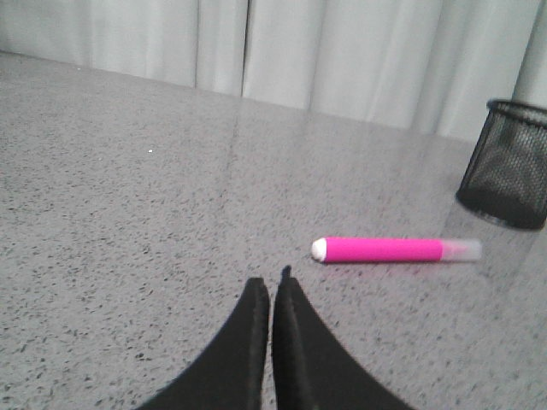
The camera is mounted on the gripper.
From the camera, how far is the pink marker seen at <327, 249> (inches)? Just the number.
10.7

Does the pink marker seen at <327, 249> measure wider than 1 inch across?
nope

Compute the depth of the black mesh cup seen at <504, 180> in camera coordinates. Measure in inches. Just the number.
14.7

